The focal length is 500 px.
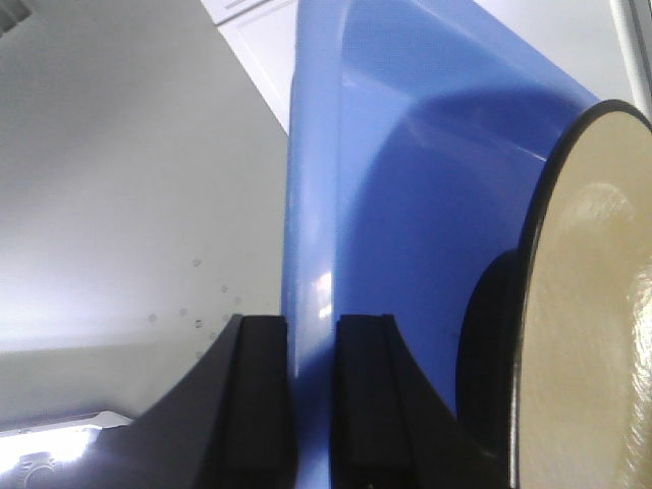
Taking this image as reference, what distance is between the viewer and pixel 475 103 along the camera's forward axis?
0.711ft

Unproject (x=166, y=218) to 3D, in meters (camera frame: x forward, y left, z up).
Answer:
(1.159, 0.341, 0.008)

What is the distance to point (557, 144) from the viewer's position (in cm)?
16.1

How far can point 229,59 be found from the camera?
1285mm

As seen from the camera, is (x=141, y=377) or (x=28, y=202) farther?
(x=141, y=377)

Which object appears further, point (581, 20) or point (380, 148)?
point (581, 20)

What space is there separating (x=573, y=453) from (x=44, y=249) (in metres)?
1.033

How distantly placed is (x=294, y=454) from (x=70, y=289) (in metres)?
1.069

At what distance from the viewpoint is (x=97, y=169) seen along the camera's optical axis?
106.7 centimetres

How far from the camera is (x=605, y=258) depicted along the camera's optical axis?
8.69 inches

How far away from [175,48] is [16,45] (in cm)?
32.8

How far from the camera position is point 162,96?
1.161m

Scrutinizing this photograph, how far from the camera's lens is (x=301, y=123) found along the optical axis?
0.119m

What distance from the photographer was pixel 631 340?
237 mm

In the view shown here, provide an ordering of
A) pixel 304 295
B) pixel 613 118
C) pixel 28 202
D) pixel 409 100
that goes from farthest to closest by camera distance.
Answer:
pixel 28 202 → pixel 409 100 → pixel 613 118 → pixel 304 295

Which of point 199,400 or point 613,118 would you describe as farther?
point 613,118

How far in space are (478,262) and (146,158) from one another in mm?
1024

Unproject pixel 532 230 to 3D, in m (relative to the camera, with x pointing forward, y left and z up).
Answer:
(0.136, -0.059, -0.002)

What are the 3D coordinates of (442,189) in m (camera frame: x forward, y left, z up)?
(0.219, -0.056, 0.014)

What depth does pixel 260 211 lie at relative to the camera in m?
1.328

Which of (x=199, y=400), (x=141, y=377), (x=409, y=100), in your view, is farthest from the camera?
(x=141, y=377)

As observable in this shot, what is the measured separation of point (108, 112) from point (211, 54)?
0.306 meters

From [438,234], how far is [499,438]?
0.111m
